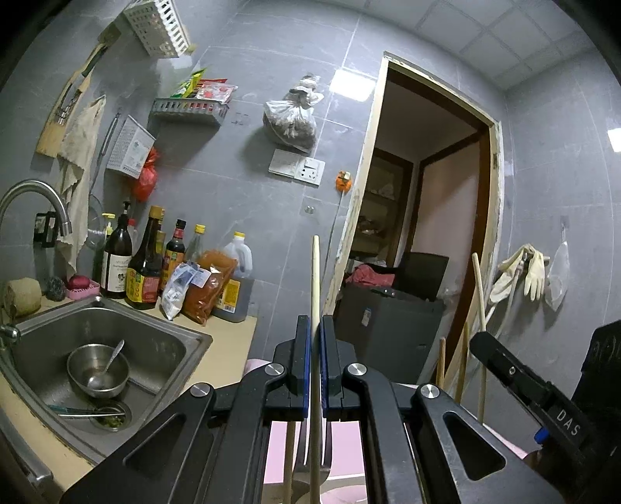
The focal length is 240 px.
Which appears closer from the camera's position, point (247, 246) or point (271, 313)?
point (247, 246)

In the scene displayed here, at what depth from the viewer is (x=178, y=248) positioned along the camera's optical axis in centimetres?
63.8

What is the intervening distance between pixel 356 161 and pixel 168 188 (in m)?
0.648

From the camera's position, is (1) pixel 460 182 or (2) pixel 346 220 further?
(1) pixel 460 182

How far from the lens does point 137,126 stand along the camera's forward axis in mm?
444

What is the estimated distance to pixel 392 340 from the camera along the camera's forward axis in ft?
3.957

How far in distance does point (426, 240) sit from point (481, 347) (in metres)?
1.784

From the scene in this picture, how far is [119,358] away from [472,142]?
2070mm

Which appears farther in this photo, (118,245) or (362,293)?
(362,293)

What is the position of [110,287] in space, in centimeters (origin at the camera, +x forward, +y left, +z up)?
(45.5, 52.8, -6.8)

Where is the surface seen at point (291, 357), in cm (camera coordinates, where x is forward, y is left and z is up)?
(8.9, 0.8, -3.8)

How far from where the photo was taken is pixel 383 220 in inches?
84.39

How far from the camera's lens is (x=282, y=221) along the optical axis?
2.408ft

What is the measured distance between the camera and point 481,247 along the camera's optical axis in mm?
932

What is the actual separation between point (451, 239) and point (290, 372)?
1615mm

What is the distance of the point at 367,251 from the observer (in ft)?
6.985

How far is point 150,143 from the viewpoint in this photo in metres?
0.529
